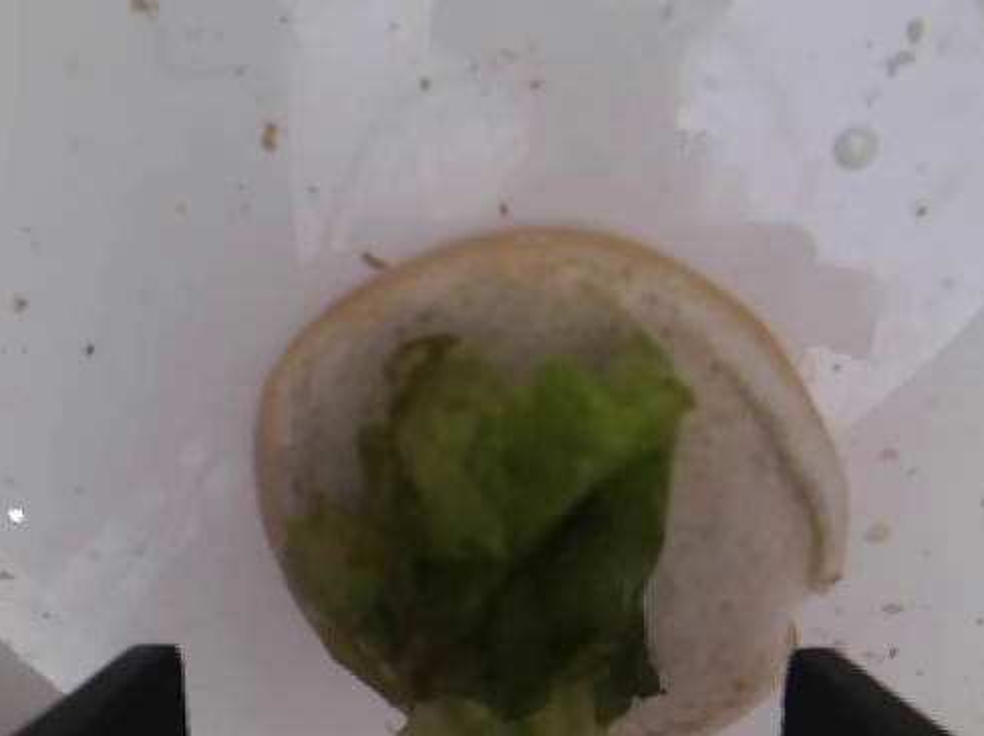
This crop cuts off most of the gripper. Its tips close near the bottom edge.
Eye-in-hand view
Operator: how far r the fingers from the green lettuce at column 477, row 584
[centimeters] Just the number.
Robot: 1.8
